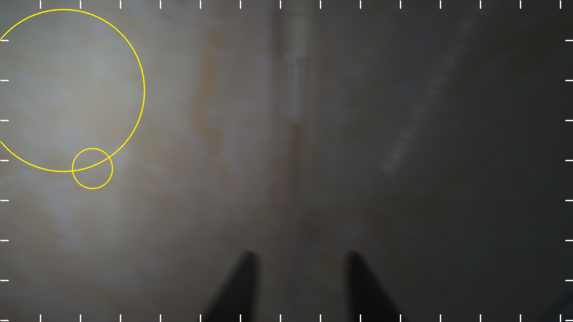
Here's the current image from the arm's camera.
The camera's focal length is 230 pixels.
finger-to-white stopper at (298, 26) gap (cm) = 9.4
